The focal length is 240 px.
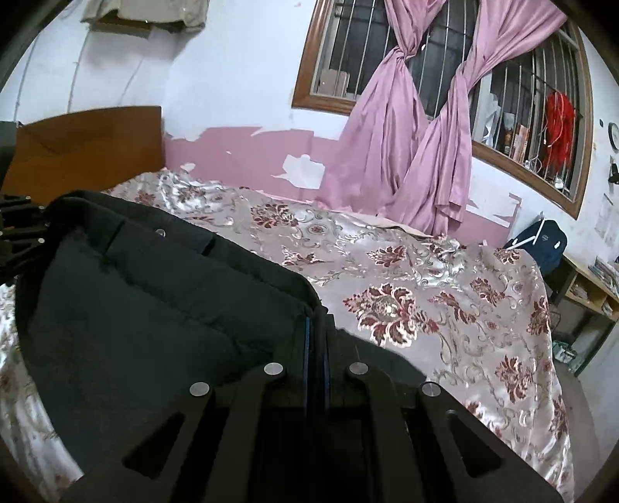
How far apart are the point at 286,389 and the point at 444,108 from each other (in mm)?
1219

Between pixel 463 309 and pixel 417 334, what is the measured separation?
35.4cm

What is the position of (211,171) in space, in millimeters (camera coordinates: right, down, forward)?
(-595, -541, 1260)

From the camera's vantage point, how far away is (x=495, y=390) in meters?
0.372

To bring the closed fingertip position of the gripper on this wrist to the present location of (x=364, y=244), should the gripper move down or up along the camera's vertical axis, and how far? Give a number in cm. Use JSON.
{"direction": "up", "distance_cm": 10.1}

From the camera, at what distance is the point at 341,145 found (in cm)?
99.4

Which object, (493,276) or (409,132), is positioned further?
(409,132)

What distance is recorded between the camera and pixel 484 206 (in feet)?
3.046

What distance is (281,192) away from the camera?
120.3 centimetres

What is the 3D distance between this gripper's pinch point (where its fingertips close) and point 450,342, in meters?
0.413

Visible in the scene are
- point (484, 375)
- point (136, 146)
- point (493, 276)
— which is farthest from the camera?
point (136, 146)

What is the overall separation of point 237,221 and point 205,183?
15.76 inches

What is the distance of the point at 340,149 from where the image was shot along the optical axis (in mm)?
1004

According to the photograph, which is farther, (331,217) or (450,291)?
(331,217)

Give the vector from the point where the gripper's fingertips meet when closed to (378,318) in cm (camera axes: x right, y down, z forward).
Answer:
(11.9, 6.3, 28.2)

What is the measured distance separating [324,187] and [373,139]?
337 millimetres

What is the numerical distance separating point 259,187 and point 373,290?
3.192 feet

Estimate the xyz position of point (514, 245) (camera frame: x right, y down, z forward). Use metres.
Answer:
(1.003, -0.085, 0.857)

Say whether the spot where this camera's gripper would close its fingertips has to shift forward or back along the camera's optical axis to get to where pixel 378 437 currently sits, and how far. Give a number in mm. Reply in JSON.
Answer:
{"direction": "back", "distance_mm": 84}

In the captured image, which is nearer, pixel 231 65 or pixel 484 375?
pixel 484 375

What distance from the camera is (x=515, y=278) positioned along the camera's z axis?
27.66 inches

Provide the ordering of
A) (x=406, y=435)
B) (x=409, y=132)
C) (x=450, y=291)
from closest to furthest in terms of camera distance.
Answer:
1. (x=406, y=435)
2. (x=450, y=291)
3. (x=409, y=132)

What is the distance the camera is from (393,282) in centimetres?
50.1

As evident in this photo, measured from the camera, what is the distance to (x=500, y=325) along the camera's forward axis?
577 millimetres

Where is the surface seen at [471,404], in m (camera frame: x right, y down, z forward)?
(0.313, 0.277, 0.327)

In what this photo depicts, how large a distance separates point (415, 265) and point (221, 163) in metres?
1.139

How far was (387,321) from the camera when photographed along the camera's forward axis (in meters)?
0.404
